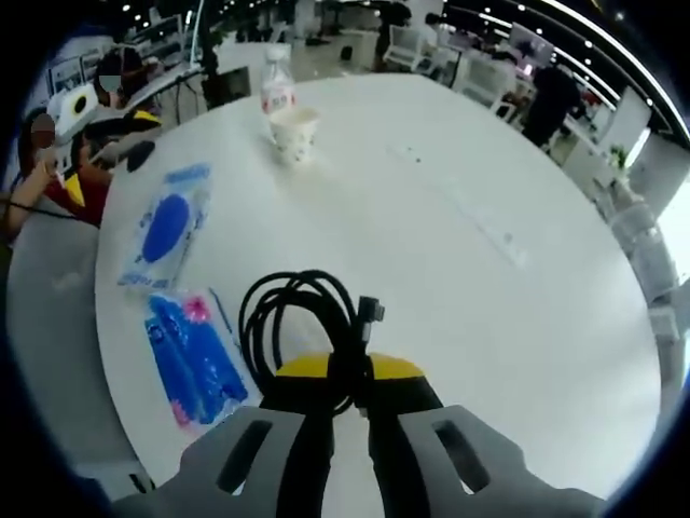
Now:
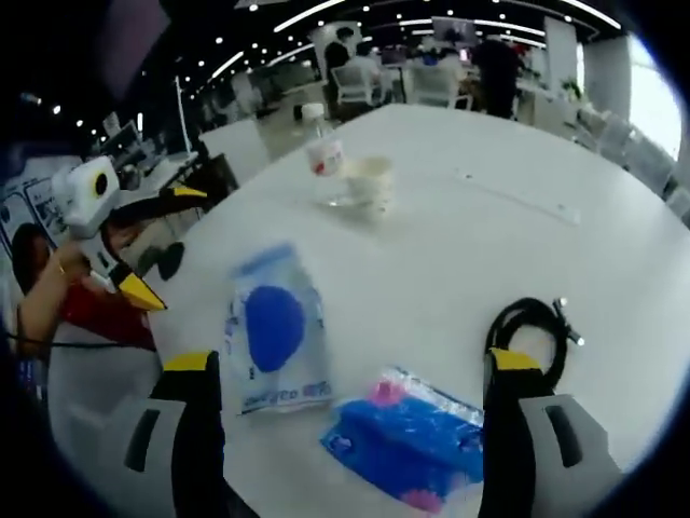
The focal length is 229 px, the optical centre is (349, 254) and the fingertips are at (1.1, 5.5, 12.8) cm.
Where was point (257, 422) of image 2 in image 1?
[128, 295]
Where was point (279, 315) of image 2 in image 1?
[172, 221]
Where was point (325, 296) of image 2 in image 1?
[209, 217]
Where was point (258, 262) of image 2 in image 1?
[183, 175]
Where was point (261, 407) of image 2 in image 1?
[127, 283]
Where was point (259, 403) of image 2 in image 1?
[128, 280]
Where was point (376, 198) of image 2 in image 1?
[291, 146]
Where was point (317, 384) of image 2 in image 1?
[163, 281]
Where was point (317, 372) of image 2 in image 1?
[167, 272]
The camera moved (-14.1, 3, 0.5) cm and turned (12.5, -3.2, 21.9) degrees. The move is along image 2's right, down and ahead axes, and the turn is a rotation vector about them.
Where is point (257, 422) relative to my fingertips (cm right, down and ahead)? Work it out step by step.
Match in image 1: (128, 295)
Lens distortion: too large to triangulate
Estimated depth ≈ 17.4 cm
Right of the camera ≈ -9.5 cm
Down from the camera ≈ 17.3 cm
Offset = (right, down, depth) − fingertips = (-9.5, 17.3, 17.4) − (1.1, 5.5, 12.8) = (-10.6, 11.8, 4.6) cm
Would closing now pinch that exact spot? no
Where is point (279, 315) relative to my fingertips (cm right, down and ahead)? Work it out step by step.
Match in image 1: (172, 221)
Lens distortion: too large to triangulate
Estimated depth ≈ 24.8 cm
Right of the camera ≈ -8.1 cm
Down from the camera ≈ 7.0 cm
Offset = (right, down, depth) − fingertips = (-8.1, 7.0, 24.8) − (1.1, 5.5, 12.8) = (-9.2, 1.5, 12.0) cm
Would closing now pinch that exact spot? no
